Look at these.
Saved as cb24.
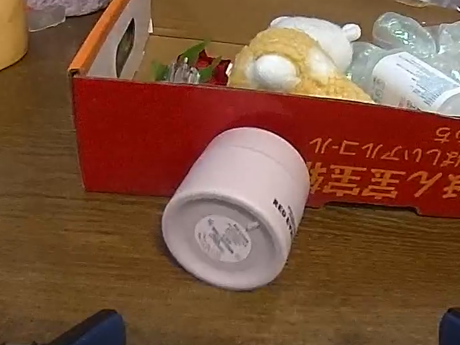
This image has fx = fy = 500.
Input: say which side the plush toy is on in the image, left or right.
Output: right
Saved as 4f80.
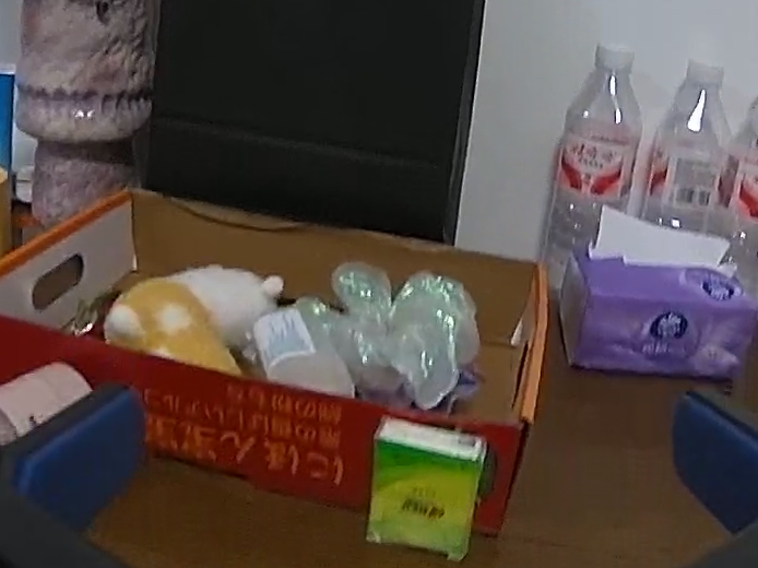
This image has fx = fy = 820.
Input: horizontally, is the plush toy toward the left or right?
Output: left
